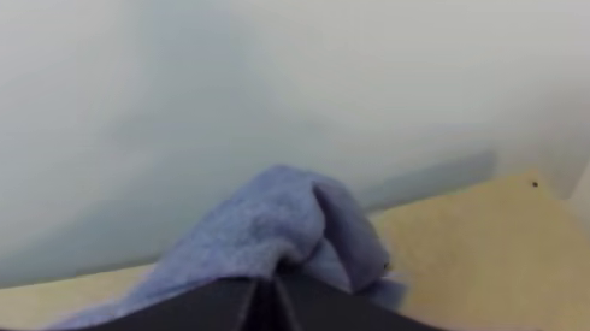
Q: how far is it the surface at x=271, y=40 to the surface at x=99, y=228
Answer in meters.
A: 0.232
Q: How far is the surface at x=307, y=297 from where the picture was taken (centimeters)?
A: 7.4
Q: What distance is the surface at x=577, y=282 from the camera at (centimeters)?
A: 28.5
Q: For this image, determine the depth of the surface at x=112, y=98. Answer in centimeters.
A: 27.5
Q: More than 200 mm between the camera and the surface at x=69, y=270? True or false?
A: True.
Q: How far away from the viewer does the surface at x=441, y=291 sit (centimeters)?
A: 29.7
